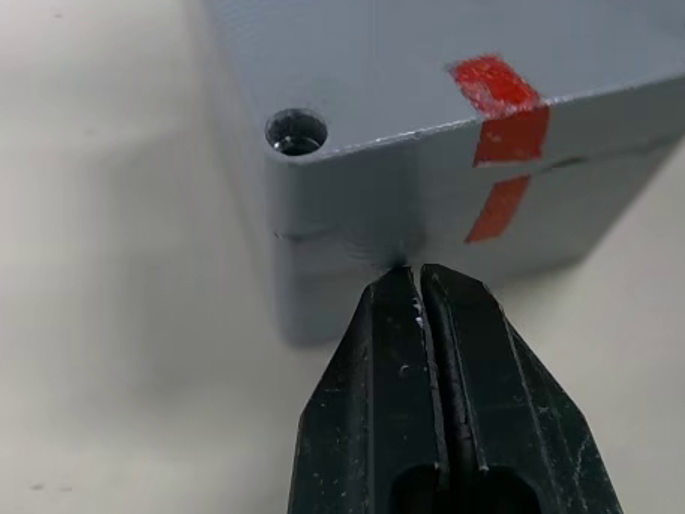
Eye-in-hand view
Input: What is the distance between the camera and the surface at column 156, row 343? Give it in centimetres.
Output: 11.6 cm
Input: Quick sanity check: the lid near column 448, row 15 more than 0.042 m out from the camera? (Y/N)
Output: Y
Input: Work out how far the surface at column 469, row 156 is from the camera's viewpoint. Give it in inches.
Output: 3.2 in
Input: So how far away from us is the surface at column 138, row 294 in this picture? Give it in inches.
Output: 4.7 in
